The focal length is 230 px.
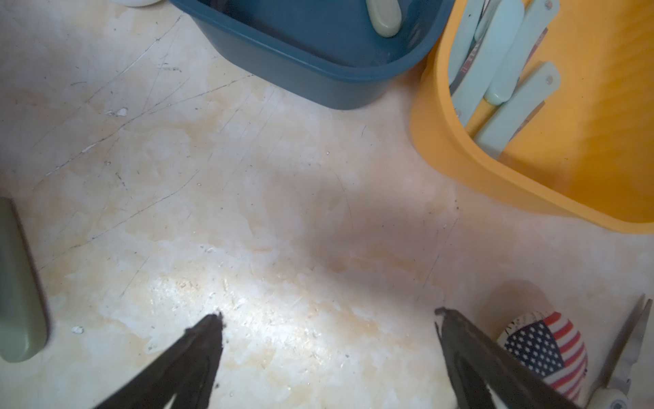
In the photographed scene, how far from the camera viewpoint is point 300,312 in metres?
0.168

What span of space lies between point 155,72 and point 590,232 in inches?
14.43

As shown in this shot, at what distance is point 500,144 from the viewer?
0.176 meters

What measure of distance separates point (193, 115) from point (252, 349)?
16.5 cm

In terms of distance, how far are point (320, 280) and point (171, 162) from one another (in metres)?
0.136

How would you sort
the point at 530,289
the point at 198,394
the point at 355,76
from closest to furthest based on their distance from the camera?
the point at 198,394, the point at 355,76, the point at 530,289

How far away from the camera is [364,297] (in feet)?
0.566

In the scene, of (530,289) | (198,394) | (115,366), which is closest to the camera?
(198,394)

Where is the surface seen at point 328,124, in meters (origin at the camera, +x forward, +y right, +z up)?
(0.178, 0.000, 0.056)

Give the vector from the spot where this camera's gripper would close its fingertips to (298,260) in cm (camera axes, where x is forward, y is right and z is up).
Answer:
(7.5, -2.2, 1.0)

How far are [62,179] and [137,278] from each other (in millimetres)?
84

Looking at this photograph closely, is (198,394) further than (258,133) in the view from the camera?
No

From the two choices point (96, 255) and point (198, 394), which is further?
point (96, 255)

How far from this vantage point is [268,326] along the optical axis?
166 mm

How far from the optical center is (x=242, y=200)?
0.169 meters

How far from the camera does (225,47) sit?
14.1 centimetres

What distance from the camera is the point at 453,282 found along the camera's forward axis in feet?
0.588

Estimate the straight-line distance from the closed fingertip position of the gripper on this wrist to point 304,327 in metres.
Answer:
0.082

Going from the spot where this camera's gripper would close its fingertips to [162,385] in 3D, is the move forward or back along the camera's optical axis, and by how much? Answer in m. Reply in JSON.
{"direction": "back", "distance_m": 0.028}

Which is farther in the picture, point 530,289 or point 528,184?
point 530,289

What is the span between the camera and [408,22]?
17.9 cm

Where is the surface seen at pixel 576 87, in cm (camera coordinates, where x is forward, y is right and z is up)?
(19.5, 21.2, 9.1)

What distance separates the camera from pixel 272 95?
6.90 inches

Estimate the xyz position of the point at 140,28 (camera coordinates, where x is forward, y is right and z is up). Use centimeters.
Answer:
(17.0, -13.9, 12.0)

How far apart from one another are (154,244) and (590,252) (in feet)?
1.129

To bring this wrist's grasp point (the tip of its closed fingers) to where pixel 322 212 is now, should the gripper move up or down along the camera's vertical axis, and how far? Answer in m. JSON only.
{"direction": "up", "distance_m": 0.043}

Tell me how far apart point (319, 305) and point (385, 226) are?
7.4 centimetres
